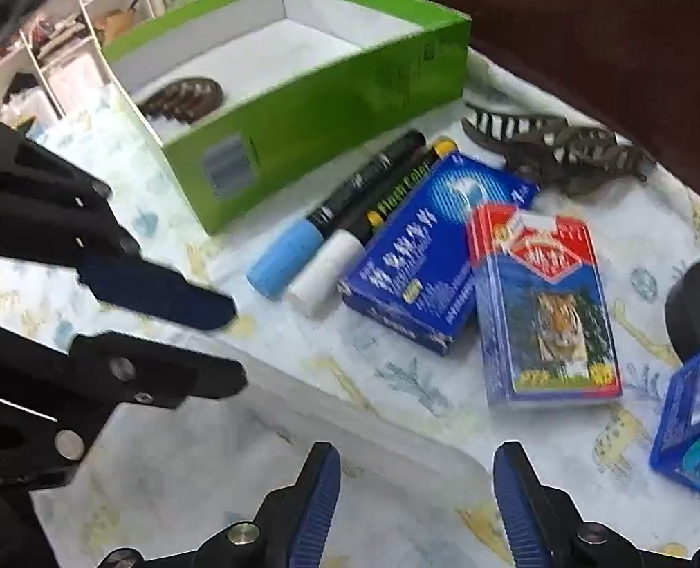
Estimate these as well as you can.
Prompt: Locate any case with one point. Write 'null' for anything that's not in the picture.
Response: (364, 417)

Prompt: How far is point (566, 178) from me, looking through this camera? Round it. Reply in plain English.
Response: Point (566, 178) is at a depth of 22 centimetres.

